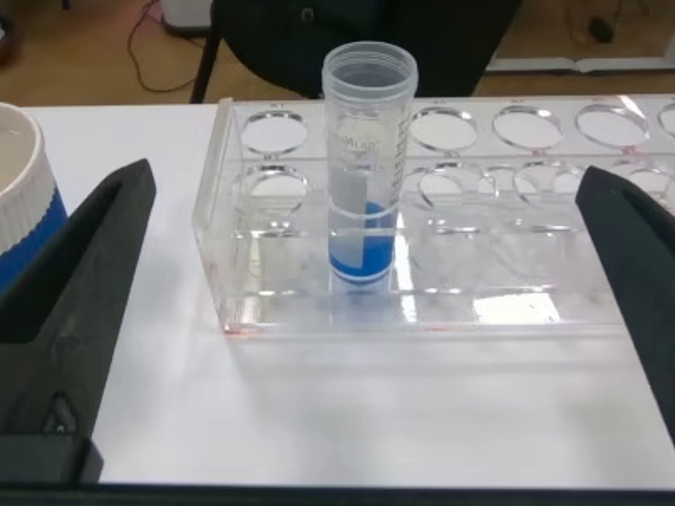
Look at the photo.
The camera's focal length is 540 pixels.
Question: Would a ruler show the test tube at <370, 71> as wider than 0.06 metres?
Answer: No

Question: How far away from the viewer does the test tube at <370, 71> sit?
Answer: 0.174 metres from the camera.

